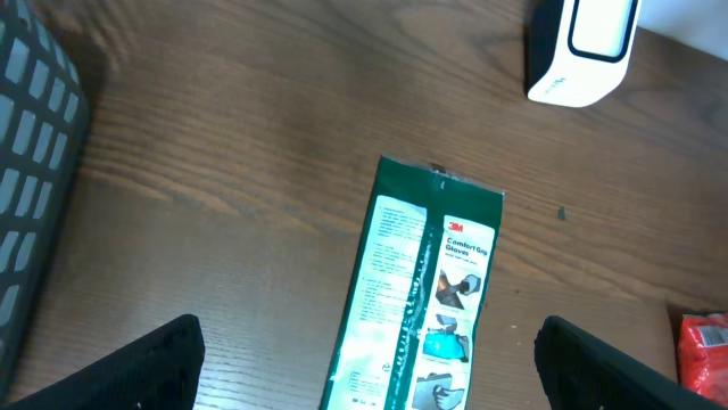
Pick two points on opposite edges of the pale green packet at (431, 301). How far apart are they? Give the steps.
Actual size ≈ 13.0 cm
Opposite edges: (352, 282), (479, 313)
Size in the image = √((479 − 352)² + (313 − 282)²) = 131 px
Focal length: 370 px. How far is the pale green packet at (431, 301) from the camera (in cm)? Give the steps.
Distance from the camera = focal length × actual size ÷ size in the image = 370 × 13.0 ÷ 131 = 36.7 cm
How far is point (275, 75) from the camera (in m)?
0.365
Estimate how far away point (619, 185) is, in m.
0.443
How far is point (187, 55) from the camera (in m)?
0.349
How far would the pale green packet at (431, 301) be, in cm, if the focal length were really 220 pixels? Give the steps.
Distance from the camera = focal length × actual size ÷ size in the image = 220 × 13.0 ÷ 131 = 21.8 cm
